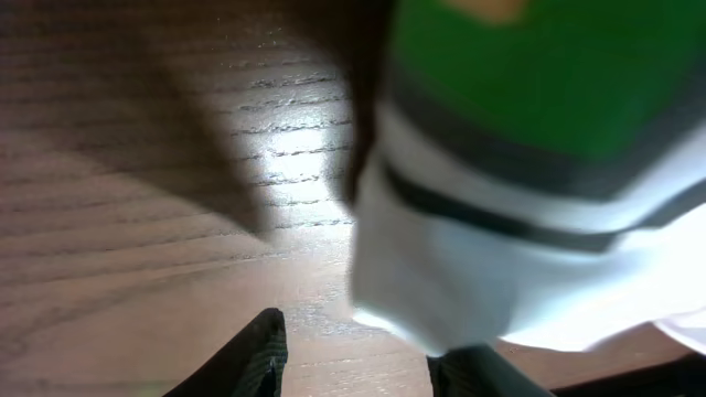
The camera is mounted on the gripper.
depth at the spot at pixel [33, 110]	6.9 cm
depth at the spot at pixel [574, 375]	25.0 cm
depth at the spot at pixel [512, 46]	7.4 cm
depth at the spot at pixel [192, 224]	9.6 cm
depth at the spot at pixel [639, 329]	21.4 cm
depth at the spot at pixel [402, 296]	9.5 cm
